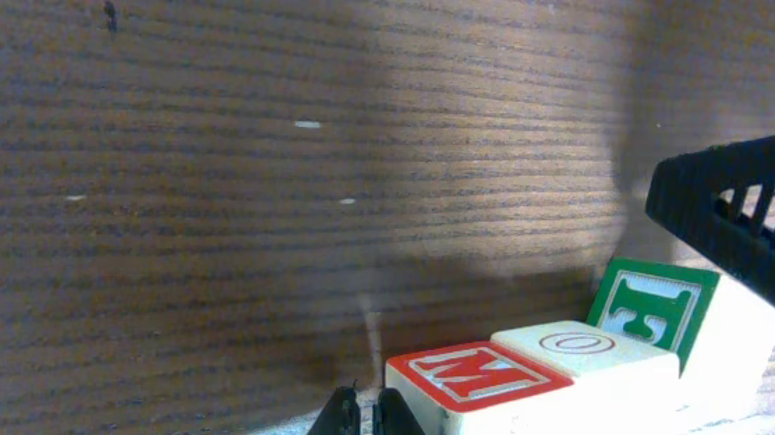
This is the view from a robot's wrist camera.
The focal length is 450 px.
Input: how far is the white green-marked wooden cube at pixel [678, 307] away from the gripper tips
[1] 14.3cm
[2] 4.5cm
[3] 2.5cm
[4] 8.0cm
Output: 4
